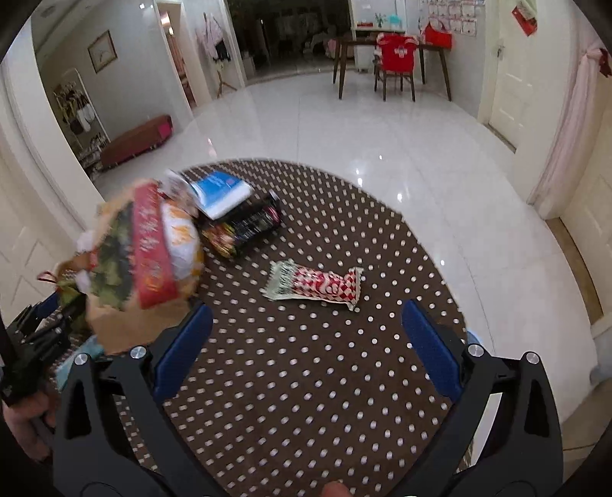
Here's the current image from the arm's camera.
**Find which of the spot at pixel (373, 55) and the spot at pixel (233, 142) lies farther from the camera.**
spot at pixel (373, 55)

**Does the spot at pixel (197, 71) fall at a range of less than 7 m from the camera?**
Yes

**Guess how far the spot at pixel (216, 349) is from the lens. [m] Digits only.**
0.15

**How do the spot at pixel (271, 122) and the spot at pixel (455, 233) compare, which is closer to the camera?**
spot at pixel (455, 233)

**distance from camera to the spot at pixel (176, 53), in m? Digits only.**
2.47

**I'm wondering how far the spot at pixel (216, 349) is from the spot at pixel (271, 122). [m] Digits only.**
2.43

**How far would I have to move to get from the spot at pixel (197, 71) to the spot at pixel (233, 142) in a straight line, in m? Digits only.**
2.28

